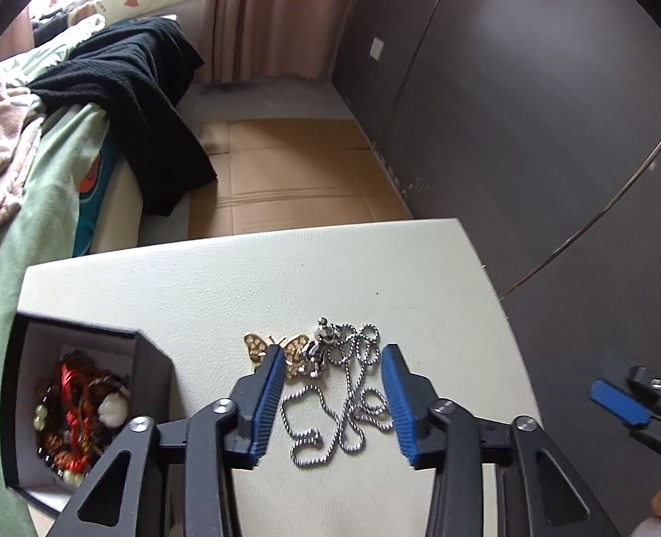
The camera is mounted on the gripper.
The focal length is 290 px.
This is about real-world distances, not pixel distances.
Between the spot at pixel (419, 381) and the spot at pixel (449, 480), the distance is 4.4 cm.
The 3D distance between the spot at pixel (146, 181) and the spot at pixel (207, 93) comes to 84.4 cm.
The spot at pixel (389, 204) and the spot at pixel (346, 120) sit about 52.7 cm from each other.
